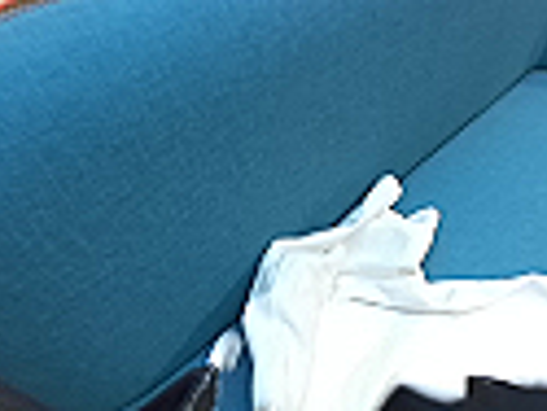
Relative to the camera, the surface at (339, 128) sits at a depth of 41.5 cm.
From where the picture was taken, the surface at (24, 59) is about 22.2 cm away.
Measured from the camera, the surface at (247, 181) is 35.4 cm away.
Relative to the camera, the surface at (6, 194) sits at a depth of 22.5 cm.
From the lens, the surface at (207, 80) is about 28.9 cm away.
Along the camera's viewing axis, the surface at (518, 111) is 68.8 cm out.
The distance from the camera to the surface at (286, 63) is 33.0 cm.
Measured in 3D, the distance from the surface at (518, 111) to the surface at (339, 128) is 45.5 cm.
